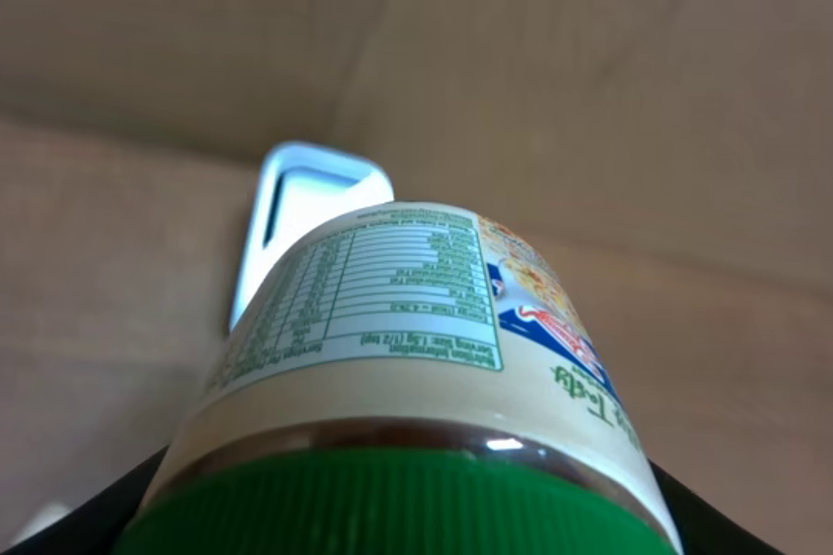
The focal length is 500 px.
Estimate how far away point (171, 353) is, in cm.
34.3
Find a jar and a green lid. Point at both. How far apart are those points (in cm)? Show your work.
Jar: at (406, 426), depth: about 5.2 cm
Green lid: at (411, 501), depth: about 4.6 cm
Offset in the image plane: about 0.5 cm
Depth offset = 5.2 - 4.6 = 0.6 cm
Straight-line distance = sqrt(offset in the image plane^2 + depth offset^2) = sqrt(0.5^2 + 0.6^2) = 0.8 cm
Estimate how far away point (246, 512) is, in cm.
4.9
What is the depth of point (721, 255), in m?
0.524
